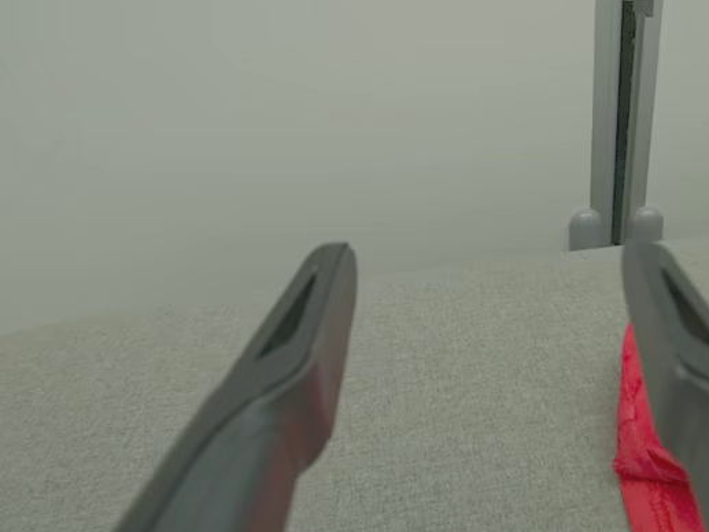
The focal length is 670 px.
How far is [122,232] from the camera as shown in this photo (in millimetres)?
811

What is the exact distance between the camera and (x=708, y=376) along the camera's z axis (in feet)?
0.235

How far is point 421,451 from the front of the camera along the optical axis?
31.4 cm

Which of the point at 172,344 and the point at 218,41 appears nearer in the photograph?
the point at 172,344

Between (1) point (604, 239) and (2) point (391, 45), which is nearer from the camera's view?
(2) point (391, 45)

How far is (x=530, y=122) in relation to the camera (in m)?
0.726

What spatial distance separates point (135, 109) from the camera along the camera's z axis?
0.737 meters

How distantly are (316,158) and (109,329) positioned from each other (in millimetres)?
335

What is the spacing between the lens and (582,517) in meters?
0.265

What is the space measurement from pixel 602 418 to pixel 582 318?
0.291 feet

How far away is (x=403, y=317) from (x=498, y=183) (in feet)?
1.280

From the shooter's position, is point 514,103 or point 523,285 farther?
point 514,103

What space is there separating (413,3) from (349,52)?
8.4 centimetres

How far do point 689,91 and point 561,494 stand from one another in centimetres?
58.0

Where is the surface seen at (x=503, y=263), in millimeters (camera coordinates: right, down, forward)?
(106, -1, 474)

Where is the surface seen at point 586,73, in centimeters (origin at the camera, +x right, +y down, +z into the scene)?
(25.1, -21.1, 69.4)

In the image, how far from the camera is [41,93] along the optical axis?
73.3 cm

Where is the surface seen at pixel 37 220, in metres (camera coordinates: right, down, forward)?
(-0.334, -0.052, 0.805)

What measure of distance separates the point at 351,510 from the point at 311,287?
0.222 metres

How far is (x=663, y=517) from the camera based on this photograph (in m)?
0.248

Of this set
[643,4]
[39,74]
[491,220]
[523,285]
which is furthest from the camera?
[491,220]

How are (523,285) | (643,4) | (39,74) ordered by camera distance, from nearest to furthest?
(523,285) < (643,4) < (39,74)

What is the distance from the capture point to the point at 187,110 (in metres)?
0.736
